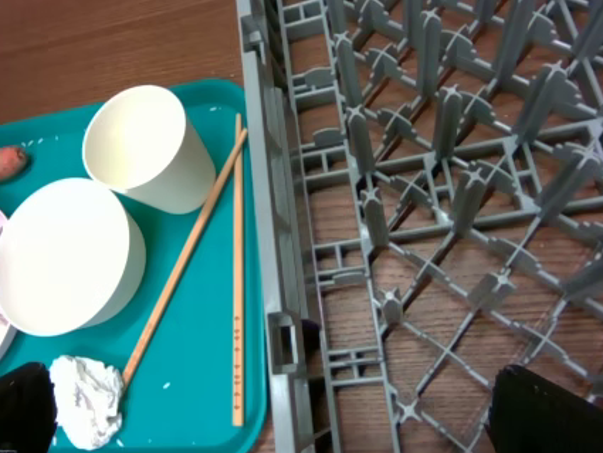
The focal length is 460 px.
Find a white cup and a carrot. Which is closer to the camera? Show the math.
White cup: pixel (148, 158), depth ≈ 35.2 cm
Carrot: pixel (2, 164), depth ≈ 41.8 cm
Depths: 35.2 < 41.8
Closer to the camera: white cup
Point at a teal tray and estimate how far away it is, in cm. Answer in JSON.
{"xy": [179, 436], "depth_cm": 32.0}
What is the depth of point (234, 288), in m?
0.338
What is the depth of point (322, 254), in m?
0.326
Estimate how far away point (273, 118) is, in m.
0.291
